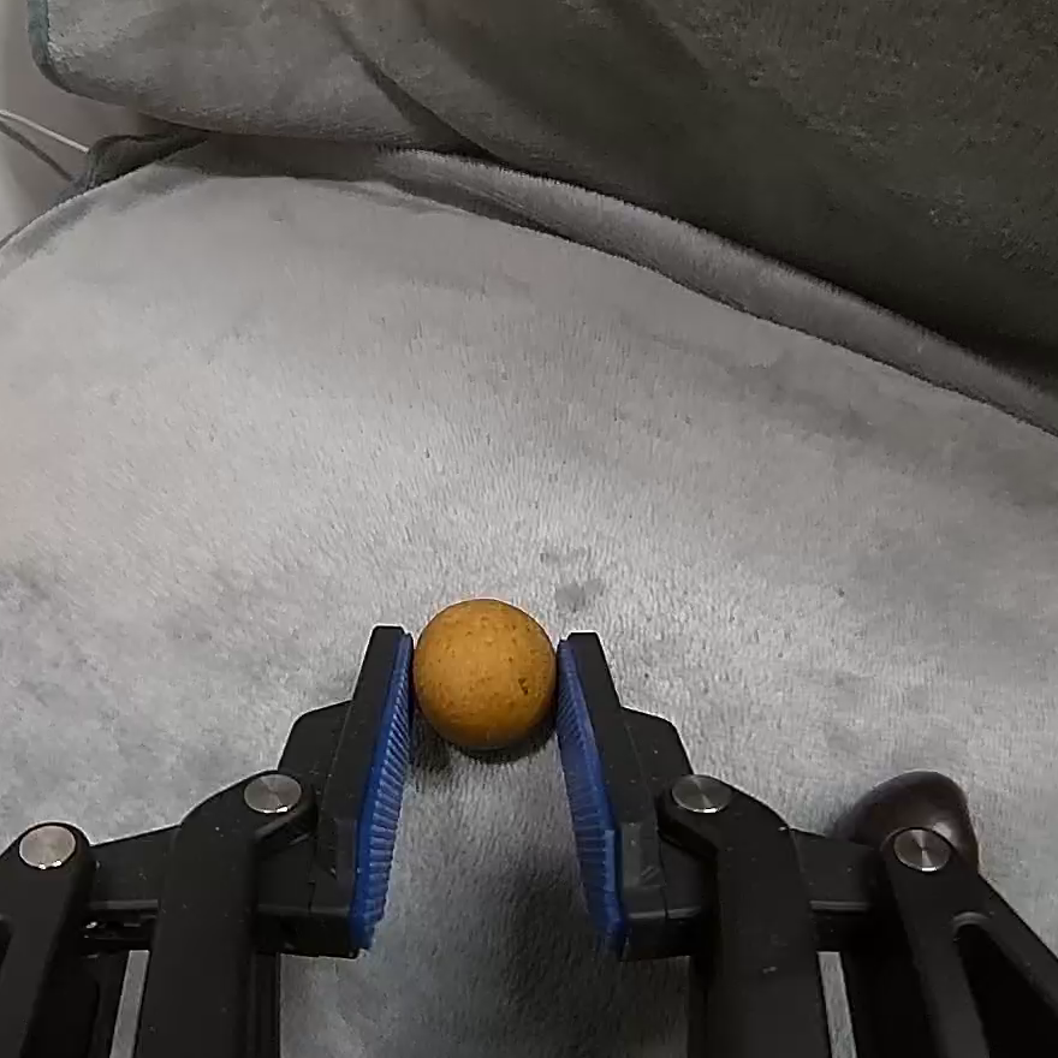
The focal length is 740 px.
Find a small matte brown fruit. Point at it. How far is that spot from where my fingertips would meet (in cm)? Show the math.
Where the fingertips would meet: pixel (481, 670), depth ≈ 12.9 cm
Small matte brown fruit: pixel (486, 664), depth ≈ 10.9 cm
Forward = object depth − fingertip depth = 10.9 − 12.9 = -2.0 cm
Right of the fingertips ≈ 0.1 cm
Down from the fingertips ≈ -0.7 cm
Total distance = √(forward² + right² + down²) = √((-2.0)² + 0.1² + (-0.7)²) = 2.1 cm
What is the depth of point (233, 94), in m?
0.236
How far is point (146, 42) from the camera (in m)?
0.224
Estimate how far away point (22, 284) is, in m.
0.256
